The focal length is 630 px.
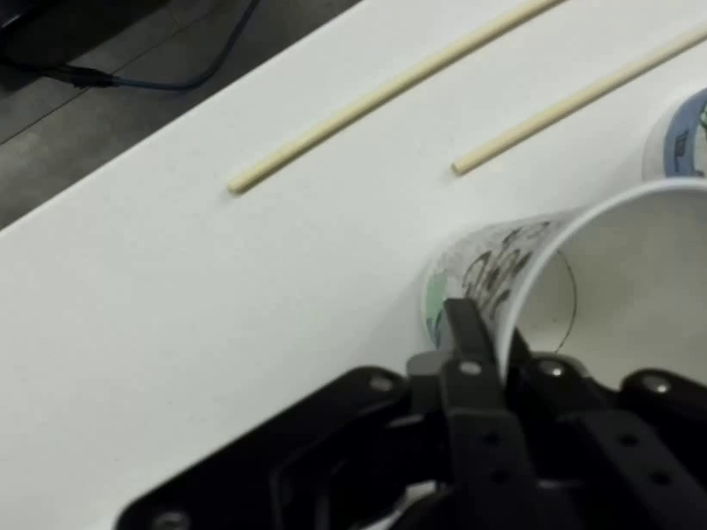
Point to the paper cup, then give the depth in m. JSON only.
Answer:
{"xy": [679, 301], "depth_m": 0.185}

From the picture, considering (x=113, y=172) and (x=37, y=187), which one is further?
(x=37, y=187)

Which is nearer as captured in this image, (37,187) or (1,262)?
(1,262)

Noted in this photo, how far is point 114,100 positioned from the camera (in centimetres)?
105.8

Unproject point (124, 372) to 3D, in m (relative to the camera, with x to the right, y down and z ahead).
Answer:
(-0.090, 0.042, 0.247)

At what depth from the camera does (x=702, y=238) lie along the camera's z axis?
16.8 centimetres

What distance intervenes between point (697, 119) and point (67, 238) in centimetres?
22.9

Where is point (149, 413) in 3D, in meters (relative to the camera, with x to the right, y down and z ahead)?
(-0.081, 0.059, 0.251)

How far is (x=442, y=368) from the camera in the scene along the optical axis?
127 millimetres

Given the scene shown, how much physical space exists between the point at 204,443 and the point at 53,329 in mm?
73

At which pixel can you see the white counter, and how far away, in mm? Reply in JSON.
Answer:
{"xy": [213, 292], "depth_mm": 245}

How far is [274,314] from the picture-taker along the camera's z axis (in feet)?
0.814

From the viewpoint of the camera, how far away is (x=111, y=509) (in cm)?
25.6

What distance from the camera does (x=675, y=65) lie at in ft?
0.806

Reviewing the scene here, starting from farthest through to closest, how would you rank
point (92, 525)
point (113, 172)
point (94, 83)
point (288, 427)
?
point (94, 83) → point (92, 525) → point (113, 172) → point (288, 427)

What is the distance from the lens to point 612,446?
0.310 feet

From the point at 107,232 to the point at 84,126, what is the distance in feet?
3.047

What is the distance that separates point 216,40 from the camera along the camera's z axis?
1042mm
